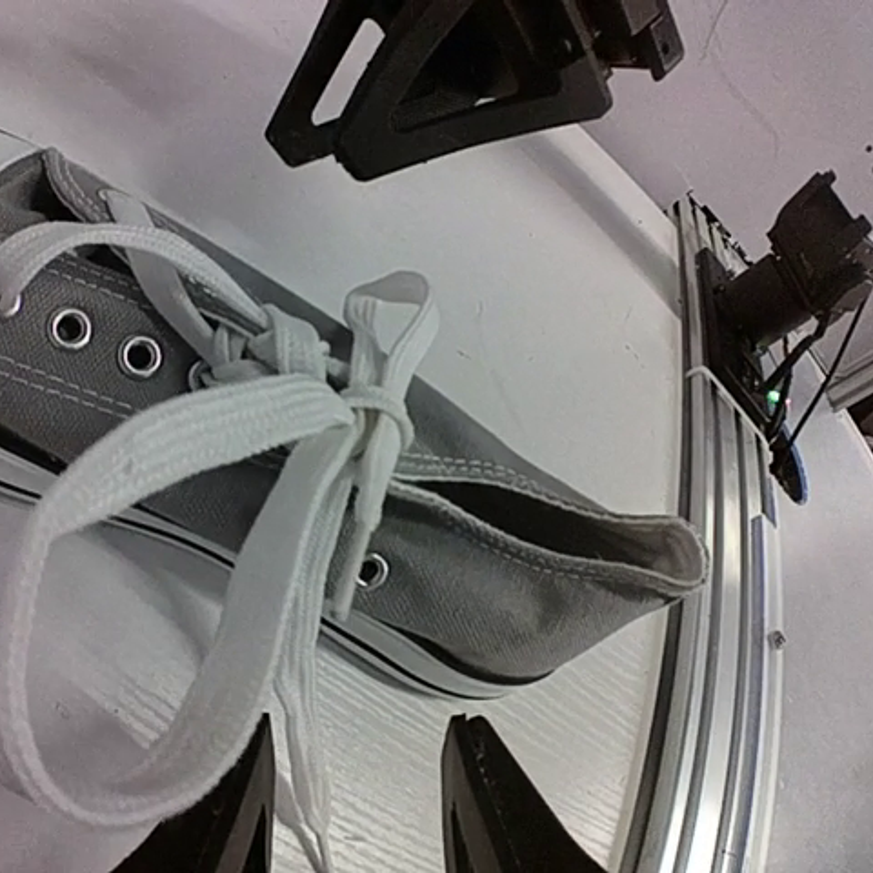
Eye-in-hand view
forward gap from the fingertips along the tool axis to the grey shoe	48 mm
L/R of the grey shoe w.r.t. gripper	right
